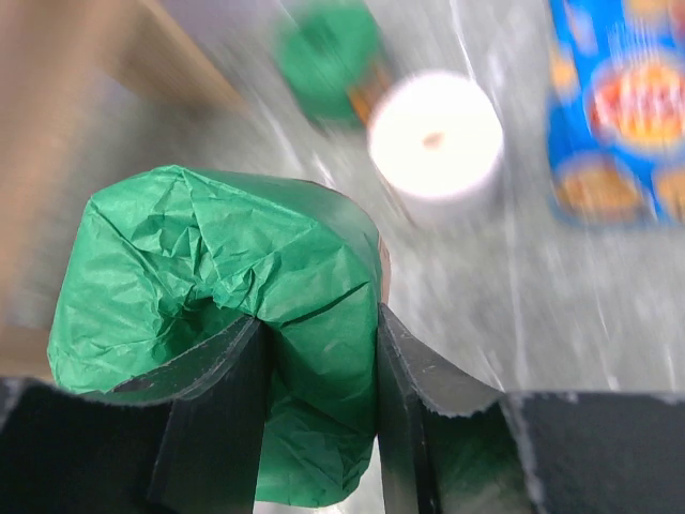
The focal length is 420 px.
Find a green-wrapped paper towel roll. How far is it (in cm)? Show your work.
Position in the image: (329, 56)
Edge pixels: (285, 77), (381, 55)
Apparent size = sqrt((381 - 285)**2 + (77 - 55)**2) = 98 px
True size ~ 10.5 cm
Depth = focal length * true size / apparent size = 420 * 10.5 / 98 = 45.0 cm
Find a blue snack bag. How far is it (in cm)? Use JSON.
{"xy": [617, 106], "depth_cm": 42.3}
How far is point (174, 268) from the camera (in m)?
0.120
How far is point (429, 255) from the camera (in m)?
0.470
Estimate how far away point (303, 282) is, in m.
0.117
